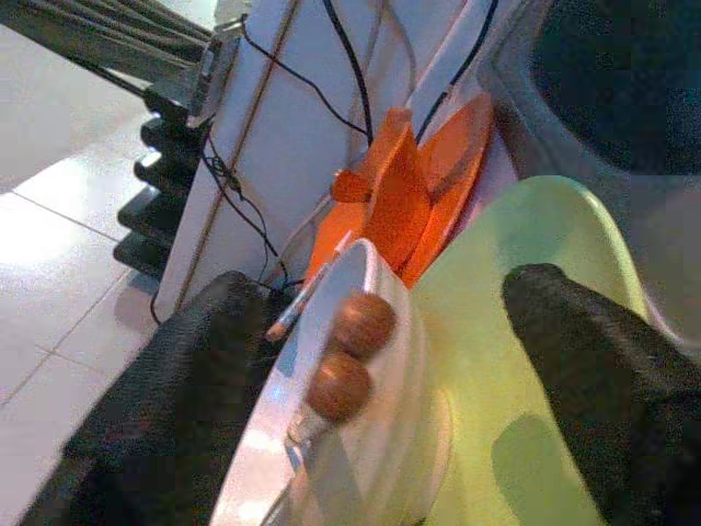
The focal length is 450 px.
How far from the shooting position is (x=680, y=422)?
2.25 inches

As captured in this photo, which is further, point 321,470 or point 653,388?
point 321,470

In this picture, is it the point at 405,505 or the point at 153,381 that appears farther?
the point at 405,505

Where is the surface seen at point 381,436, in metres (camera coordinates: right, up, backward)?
(0.009, -0.054, -0.139)

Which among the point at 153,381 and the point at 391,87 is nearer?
the point at 153,381

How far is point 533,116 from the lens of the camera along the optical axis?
266 millimetres

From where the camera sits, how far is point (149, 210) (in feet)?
2.366

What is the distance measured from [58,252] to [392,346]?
0.867 meters

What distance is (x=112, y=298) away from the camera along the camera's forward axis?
2.614ft

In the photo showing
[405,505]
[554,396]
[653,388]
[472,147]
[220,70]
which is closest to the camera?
[653,388]

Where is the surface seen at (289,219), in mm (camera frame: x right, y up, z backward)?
(-89, 60, -615)

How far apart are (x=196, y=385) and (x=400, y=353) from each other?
3.64 inches

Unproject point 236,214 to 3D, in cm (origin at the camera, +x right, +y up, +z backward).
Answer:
(-16.5, 6.9, -62.1)

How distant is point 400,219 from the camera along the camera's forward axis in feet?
1.061

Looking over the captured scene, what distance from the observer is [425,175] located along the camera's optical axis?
387 millimetres

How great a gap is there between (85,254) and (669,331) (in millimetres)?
931

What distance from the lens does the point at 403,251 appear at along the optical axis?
1.089 feet

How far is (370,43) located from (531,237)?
374 mm

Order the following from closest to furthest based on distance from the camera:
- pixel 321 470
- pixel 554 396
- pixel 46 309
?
pixel 554 396
pixel 321 470
pixel 46 309

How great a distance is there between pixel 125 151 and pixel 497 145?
1024mm

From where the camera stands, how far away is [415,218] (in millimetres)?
336

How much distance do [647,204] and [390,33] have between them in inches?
15.63

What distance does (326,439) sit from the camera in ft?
0.420
